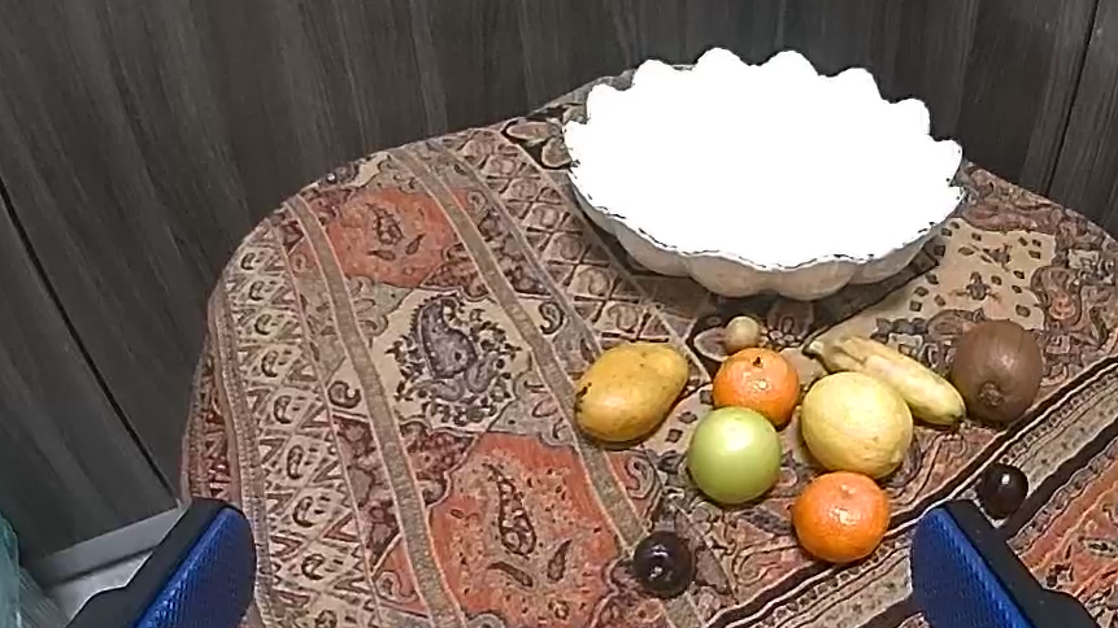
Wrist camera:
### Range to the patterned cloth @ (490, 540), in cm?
37.7 centimeters

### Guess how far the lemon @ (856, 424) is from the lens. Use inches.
14.7 inches

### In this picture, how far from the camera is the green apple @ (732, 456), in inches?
14.9 inches

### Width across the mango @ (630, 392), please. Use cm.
5.0 centimeters

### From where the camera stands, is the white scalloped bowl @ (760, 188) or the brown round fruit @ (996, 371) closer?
the brown round fruit

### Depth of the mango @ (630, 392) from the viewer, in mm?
415 millimeters

